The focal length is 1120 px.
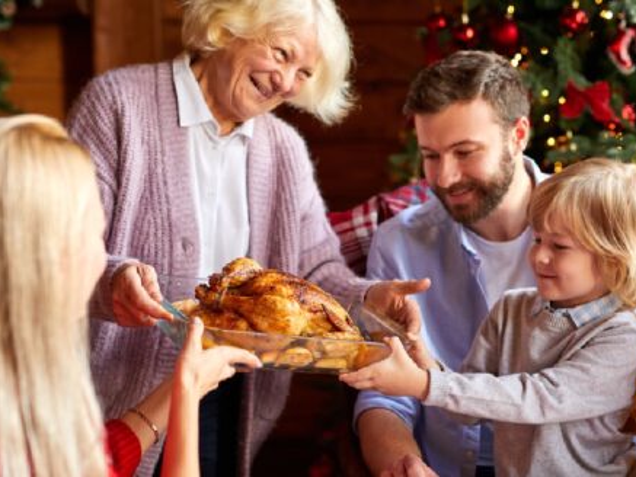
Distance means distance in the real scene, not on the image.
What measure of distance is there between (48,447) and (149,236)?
0.93 m

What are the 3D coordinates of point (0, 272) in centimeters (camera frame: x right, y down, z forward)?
(-34, 4, 120)

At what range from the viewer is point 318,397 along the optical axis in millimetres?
4128

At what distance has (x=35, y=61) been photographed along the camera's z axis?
4.27m

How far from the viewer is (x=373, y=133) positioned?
13.4 feet

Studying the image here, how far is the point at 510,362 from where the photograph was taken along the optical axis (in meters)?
1.85

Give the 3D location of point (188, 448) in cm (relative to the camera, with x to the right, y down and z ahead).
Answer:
(-16, 26, 137)

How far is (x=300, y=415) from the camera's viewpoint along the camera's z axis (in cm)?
413

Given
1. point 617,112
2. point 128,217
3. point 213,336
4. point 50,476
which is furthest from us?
point 617,112

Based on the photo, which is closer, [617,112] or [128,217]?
[128,217]

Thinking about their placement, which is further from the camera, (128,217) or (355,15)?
(355,15)

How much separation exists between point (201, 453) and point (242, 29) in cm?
87

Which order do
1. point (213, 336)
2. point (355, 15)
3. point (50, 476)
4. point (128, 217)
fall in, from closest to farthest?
point (50, 476)
point (213, 336)
point (128, 217)
point (355, 15)

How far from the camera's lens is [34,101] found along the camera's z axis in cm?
430

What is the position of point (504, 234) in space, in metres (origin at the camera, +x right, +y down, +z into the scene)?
(0.38, -0.01, 2.27)

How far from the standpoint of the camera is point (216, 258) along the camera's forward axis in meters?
2.22

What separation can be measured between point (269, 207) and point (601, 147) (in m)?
0.94

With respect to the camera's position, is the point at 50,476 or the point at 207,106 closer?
the point at 50,476

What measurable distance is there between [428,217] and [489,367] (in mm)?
513

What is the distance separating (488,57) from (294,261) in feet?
1.87

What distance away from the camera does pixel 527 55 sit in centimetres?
295

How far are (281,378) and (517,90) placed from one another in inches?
31.0

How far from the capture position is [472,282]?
2.23 metres
